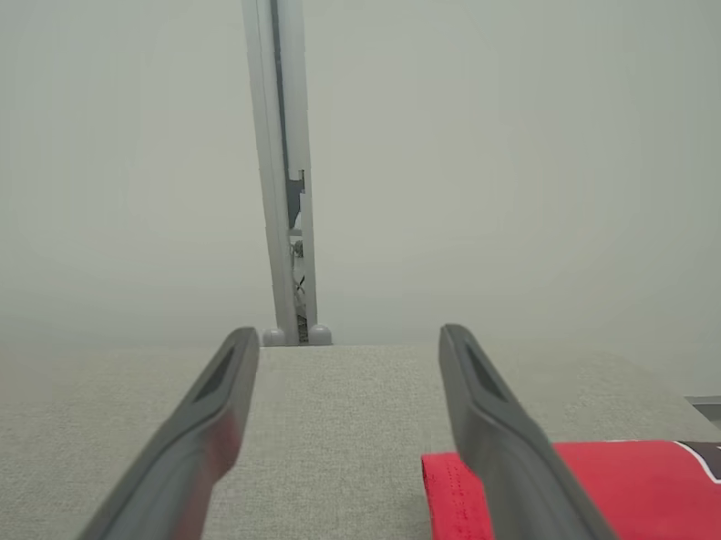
**Question:** Measure how far the garment @ <635, 509> and pixel <91, 285> are from each other. In centimeters, please.
**Answer:** Approximately 76.2 cm.

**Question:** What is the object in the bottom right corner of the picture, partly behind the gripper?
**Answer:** It is a piece of red fabric with a black and white part, possibly a garment.

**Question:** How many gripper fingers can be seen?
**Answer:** Two

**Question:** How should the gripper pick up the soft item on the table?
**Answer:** Pinch a fold or edge of the fabric between the fingers and lift it slowly.

